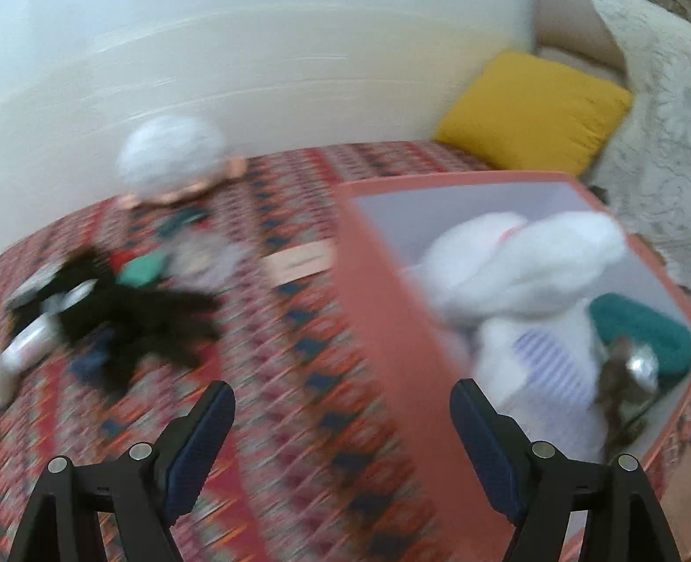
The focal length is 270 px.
Q: Which of these is closer to the viewer: the surface at column 383, row 396 or the surface at column 431, row 481?
1) the surface at column 383, row 396
2) the surface at column 431, row 481
A: 2
Q: Distance of the surface at column 393, row 414 relative to the surface at column 383, row 396?
1) 3.1 cm
2) 1.8 cm
A: 2
Q: So how far away from us is the surface at column 188, row 303 in this picture?
1) 44.0 cm
2) 24.6 cm
A: 2
Q: What's the as-the-crow-flies distance from the surface at column 188, row 303 to the surface at column 413, row 465?
1) 17.9 cm
2) 12.2 cm
3) 26.2 cm
A: 3
